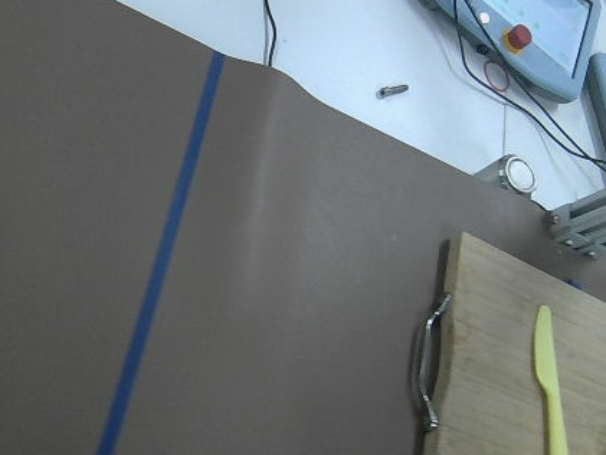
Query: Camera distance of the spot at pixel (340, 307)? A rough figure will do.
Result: Somewhere near 52cm.
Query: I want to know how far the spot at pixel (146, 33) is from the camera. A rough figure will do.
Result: Approximately 52cm.
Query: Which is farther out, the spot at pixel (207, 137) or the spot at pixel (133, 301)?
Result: It's the spot at pixel (207, 137).
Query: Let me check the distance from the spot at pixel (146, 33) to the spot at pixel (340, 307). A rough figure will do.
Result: The distance is about 26cm.
